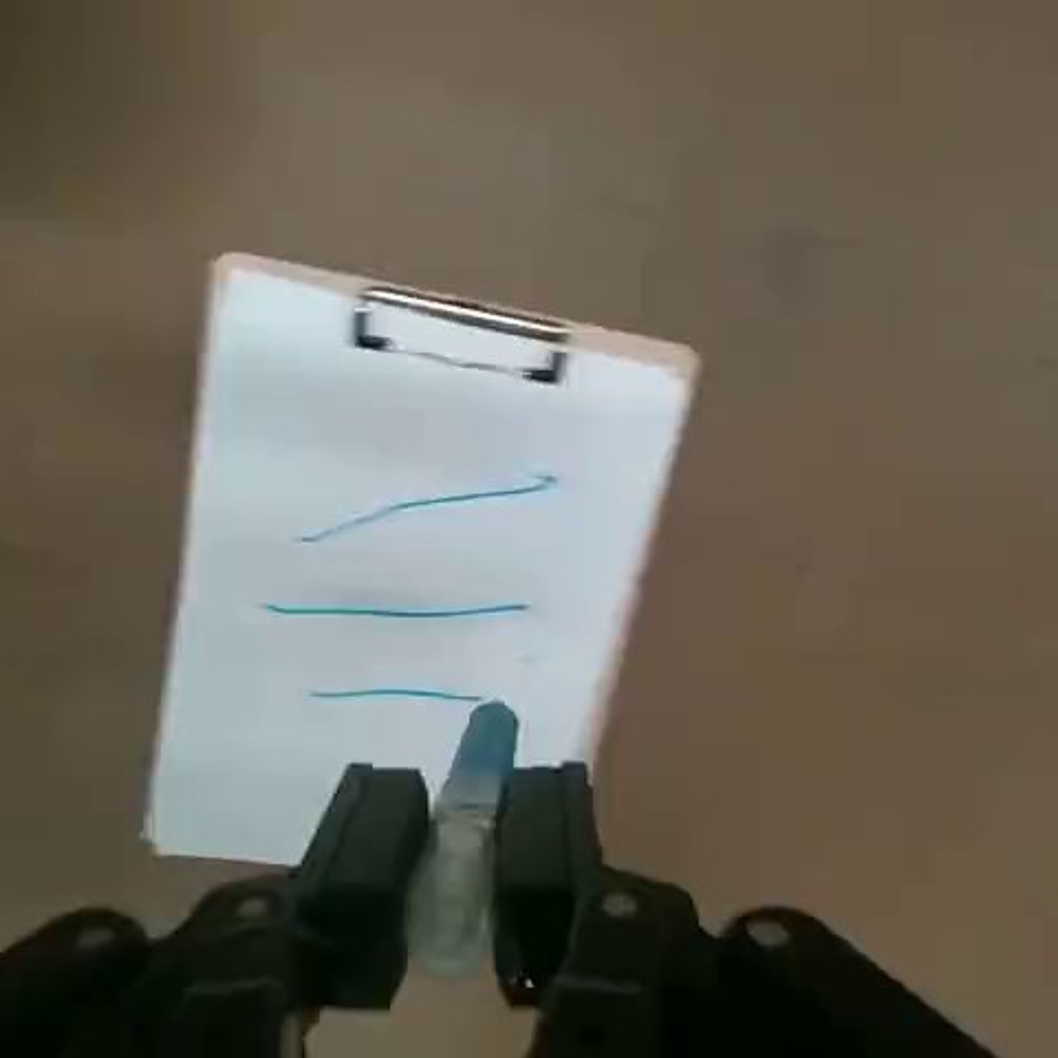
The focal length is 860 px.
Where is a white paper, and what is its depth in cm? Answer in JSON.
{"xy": [320, 430], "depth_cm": 38.9}
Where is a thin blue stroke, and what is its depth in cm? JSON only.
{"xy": [545, 483], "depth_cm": 41.0}
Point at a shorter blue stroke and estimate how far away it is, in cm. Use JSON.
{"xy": [373, 693], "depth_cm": 43.3}
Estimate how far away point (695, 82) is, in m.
0.369
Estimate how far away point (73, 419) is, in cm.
37.9
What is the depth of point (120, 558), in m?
0.400
